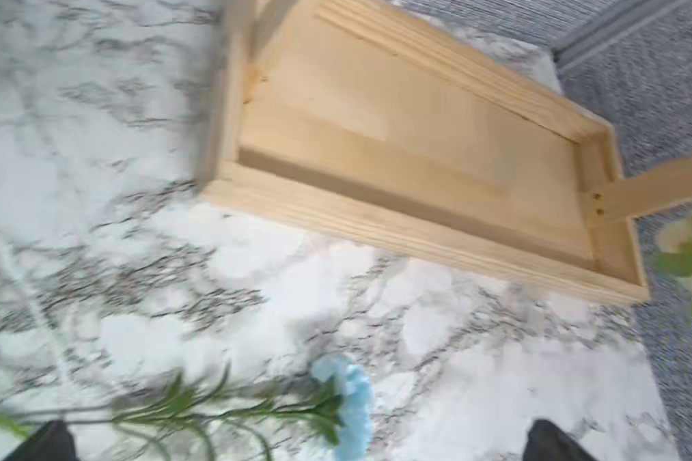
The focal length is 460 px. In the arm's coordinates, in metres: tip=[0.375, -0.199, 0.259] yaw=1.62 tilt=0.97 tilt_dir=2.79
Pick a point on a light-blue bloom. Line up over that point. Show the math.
Light-blue bloom: pixel (337, 369)
Spot straight below the gripper: (98, 404)
Gap right in the image ≈ 0.154 m
Gap up in the image ≈ 0.020 m
Image right, in the arm's axes = (cos(yaw), sin(yaw)) = (cos(1.62), sin(1.62)) = (-0.049, 0.999)
Image up, in the arm's axes = (-sin(yaw), cos(yaw)) = (-0.999, -0.049)
Move = gap right × image right + gap up × image up = 0.154 × (-0.049, 0.999) + 0.020 × (-0.999, -0.049) = (-0.028, 0.153) m
New position = tip + move = (0.375, -0.199) + (-0.028, 0.153) = (0.347, -0.046) m
Distance to move = √((-0.028)² + 0.153²) = 0.156 m
Lined up already (within 0.02 m)? 0.156 ≥ 0.02, so no
